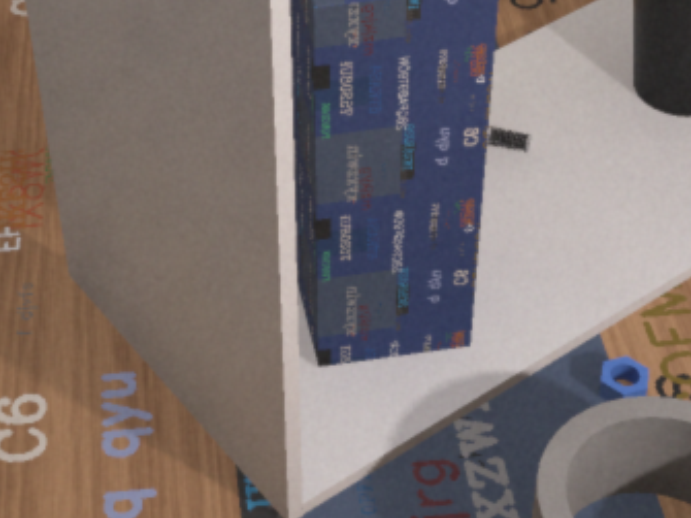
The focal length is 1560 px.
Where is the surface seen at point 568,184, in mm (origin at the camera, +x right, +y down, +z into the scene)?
(109, -37, 785)

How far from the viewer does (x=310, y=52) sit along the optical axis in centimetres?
58.5

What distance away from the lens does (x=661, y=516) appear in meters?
0.655

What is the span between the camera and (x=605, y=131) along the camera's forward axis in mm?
814

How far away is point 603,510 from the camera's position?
0.657m

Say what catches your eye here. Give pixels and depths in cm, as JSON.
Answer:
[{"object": "box", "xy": [388, 118], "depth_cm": 60.5}, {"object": "nut", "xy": [623, 372], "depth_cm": 70.3}]

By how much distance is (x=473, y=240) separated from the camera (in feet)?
2.169

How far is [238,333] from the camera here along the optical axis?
1.975 ft

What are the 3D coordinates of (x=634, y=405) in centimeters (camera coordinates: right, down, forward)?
(11.2, 5.7, 63.4)

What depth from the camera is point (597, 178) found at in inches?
31.03

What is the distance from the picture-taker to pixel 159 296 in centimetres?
65.6
